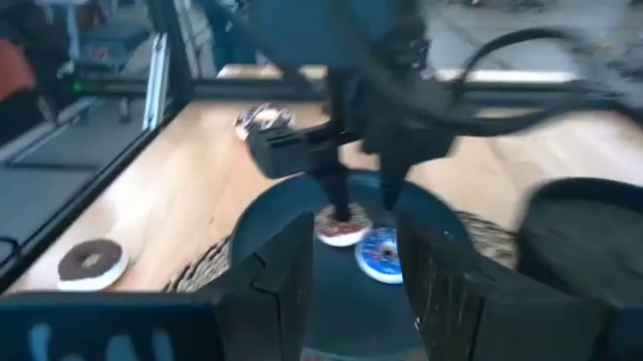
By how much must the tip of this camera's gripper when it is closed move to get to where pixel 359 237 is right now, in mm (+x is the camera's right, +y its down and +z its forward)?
(21, 30, 164)

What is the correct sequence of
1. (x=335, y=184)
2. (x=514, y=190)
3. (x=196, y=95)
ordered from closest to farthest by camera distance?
(x=335, y=184) → (x=514, y=190) → (x=196, y=95)

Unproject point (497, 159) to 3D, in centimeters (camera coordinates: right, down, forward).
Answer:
(22.5, -2.5, 41.7)

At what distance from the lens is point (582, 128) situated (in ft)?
1.590

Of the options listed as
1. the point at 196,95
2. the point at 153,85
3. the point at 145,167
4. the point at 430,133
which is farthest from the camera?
the point at 196,95

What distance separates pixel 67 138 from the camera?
209.2 cm

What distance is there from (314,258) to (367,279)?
0.046 m

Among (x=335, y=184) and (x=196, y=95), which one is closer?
(x=335, y=184)

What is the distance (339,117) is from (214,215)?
0.179 meters

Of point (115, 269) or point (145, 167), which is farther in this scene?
point (145, 167)

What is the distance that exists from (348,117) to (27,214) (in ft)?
1.124

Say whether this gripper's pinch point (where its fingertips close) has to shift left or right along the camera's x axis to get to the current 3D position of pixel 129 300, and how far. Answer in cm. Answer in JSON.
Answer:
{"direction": "left", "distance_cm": 3.3}

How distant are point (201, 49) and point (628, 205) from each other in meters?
0.601

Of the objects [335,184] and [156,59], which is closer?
[335,184]

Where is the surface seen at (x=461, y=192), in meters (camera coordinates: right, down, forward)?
(0.156, 0.014, 0.364)

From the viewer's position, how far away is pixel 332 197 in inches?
10.20

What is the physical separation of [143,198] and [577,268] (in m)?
0.382

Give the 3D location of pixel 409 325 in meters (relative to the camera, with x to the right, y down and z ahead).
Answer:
(0.060, 0.100, 0.223)

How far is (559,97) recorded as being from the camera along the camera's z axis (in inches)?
21.25

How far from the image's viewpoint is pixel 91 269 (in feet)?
0.854

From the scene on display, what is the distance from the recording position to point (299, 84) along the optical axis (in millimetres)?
577

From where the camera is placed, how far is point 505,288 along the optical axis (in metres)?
0.062

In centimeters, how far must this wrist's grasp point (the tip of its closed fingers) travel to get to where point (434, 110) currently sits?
11.4

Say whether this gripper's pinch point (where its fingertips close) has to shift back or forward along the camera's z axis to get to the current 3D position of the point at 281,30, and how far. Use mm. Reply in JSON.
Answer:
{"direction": "forward", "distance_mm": 47}

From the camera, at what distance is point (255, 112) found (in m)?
0.464

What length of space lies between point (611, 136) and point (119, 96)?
2.587 feet

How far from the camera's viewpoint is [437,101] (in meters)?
0.197
